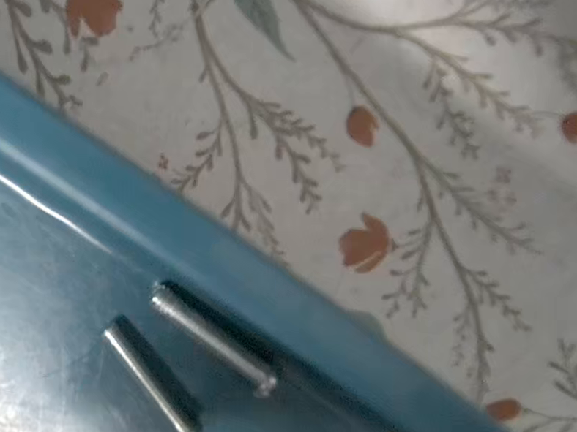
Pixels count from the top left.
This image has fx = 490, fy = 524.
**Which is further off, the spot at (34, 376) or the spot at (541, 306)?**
spot at (541, 306)

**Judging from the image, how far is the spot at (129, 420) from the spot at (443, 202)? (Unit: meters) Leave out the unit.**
0.09

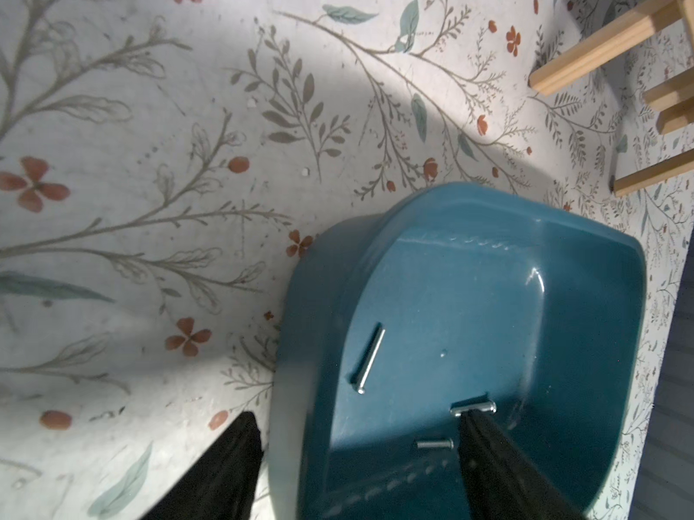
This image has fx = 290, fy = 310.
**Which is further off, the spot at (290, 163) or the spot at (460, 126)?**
spot at (460, 126)

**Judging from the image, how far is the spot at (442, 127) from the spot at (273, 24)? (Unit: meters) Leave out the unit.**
0.10

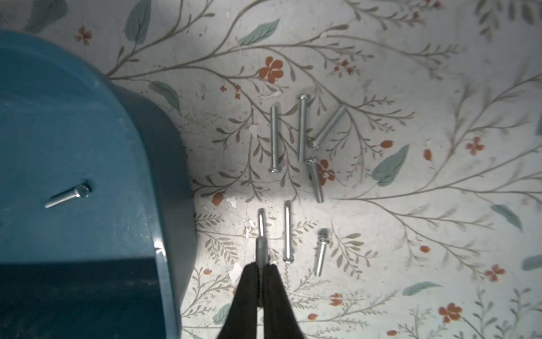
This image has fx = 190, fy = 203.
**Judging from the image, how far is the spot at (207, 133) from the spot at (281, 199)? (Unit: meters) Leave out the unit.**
0.07

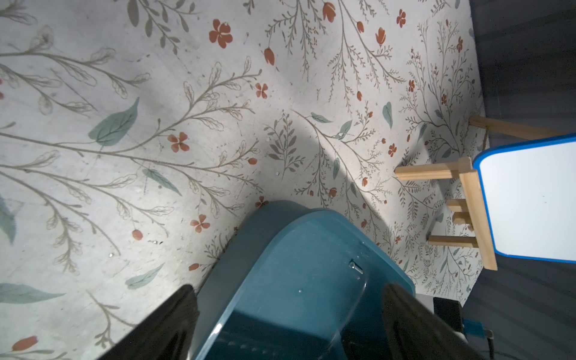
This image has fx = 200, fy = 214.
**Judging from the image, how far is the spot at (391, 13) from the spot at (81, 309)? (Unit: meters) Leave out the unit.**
0.37

